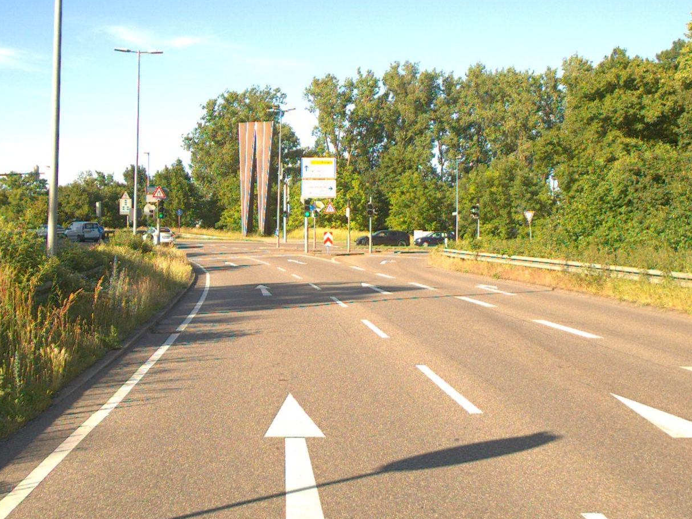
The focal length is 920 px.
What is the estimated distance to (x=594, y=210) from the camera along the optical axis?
1337 inches

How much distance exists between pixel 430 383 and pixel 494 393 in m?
0.90

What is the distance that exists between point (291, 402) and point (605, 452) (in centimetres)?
286

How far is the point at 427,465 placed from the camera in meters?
6.17

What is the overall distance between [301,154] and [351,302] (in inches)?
1551

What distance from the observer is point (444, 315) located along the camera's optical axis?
17.3 metres

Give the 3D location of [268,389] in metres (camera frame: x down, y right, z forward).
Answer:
(1.23, -0.77, 9.12)

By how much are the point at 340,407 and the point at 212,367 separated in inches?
110

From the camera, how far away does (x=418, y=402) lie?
329 inches

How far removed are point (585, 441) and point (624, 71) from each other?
42.3 m

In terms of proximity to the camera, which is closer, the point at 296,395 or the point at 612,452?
the point at 612,452

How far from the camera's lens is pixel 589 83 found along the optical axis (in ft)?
155

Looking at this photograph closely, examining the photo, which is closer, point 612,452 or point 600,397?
point 612,452

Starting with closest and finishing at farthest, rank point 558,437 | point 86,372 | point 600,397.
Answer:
point 558,437 → point 600,397 → point 86,372

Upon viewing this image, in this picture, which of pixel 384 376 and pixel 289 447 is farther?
pixel 384 376

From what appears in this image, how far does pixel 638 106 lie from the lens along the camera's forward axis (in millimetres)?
45429

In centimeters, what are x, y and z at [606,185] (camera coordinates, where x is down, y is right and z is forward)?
(-254, 928, 3312)

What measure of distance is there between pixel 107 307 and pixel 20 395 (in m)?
6.20

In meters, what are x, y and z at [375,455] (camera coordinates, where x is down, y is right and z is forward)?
(1.30, 0.20, 6.44)

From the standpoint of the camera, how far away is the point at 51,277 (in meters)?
12.4

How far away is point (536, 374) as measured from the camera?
1021cm

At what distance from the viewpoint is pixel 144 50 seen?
45073mm

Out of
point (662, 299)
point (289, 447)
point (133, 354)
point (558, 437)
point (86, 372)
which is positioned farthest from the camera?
point (662, 299)
